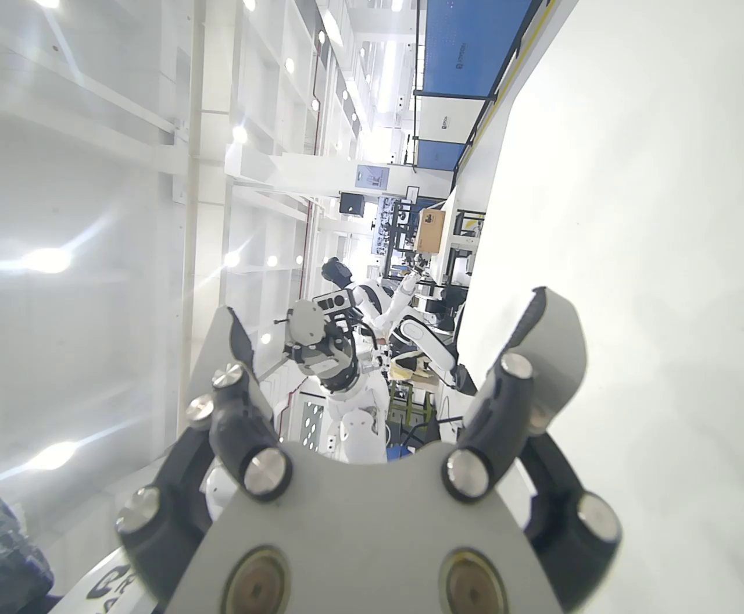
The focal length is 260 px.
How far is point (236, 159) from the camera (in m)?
4.372
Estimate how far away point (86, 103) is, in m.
2.961
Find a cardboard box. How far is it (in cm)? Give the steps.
Pixel: (432, 222)
Edges: (426, 253), (433, 208)
Apparent size = √((433 − 426)² + (253 − 208)²) = 46 px
True size ≈ 28.8 cm
Depth = focal length × true size / apparent size = 260 × 28.8 / 46 = 162.8 cm
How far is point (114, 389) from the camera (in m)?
3.669
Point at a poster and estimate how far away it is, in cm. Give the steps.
Pixel: (369, 175)
Edges: (356, 175), (387, 179)
Apparent size = √((387 − 356)² + (179 − 175)²) = 31 px
True size ≈ 63.8 cm
Depth = focal length × true size / apparent size = 260 × 63.8 / 31 = 535.1 cm
